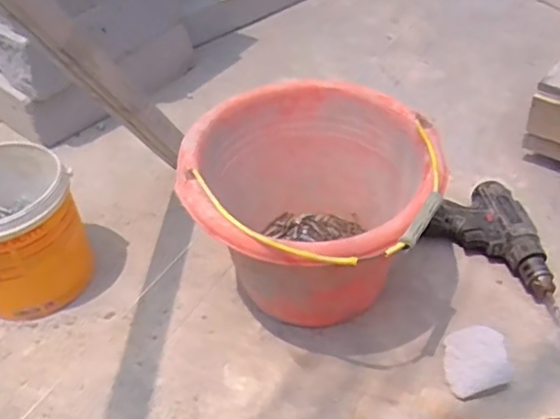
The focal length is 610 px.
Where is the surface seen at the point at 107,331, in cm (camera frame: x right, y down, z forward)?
(-20.8, 14.7, 75.4)

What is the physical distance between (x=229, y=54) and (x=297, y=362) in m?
0.753

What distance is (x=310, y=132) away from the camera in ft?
2.617

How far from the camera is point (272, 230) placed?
84.8cm

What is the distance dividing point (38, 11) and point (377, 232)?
391 mm

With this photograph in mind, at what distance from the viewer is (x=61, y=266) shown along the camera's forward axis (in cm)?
75.6

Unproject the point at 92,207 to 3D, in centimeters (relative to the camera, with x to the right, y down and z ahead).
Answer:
(-27.8, -0.4, 92.3)

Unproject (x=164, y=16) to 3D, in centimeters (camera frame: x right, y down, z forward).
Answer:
(-21.2, -35.7, 112.1)

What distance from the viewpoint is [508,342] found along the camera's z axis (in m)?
0.691

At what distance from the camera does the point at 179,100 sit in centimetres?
114.4

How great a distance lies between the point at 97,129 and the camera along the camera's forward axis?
43.17 inches

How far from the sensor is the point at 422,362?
688mm

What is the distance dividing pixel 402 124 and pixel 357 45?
59.9cm

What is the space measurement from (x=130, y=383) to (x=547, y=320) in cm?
49.5

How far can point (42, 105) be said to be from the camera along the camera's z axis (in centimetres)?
99.9

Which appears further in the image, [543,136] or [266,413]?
[543,136]

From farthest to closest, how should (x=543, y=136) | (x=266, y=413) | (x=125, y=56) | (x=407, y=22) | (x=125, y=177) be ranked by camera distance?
(x=407, y=22)
(x=125, y=56)
(x=125, y=177)
(x=543, y=136)
(x=266, y=413)

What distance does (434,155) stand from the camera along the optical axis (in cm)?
64.3

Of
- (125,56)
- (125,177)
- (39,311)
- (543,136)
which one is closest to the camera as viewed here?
(39,311)

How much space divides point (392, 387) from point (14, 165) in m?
0.545

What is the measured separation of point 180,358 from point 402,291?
0.280 metres

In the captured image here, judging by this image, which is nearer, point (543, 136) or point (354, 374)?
point (354, 374)
